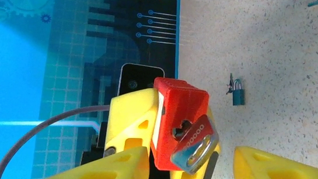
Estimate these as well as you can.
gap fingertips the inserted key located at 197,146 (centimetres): 0.9
